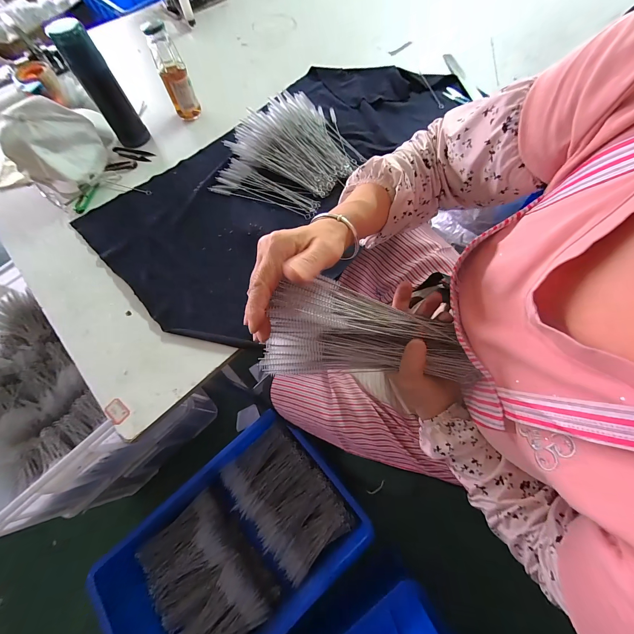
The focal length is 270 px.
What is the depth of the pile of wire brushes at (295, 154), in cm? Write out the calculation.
Edge pixels: (303, 92), (214, 192)
Physical span ≈ 28.5 cm
Span in pixels = √((303 - 214)² + (192 - 92)²) = 134 px
Distance from the camera = focal length · physical span / span in pixels = 270 · 28.5 / 134 = 57.4 cm
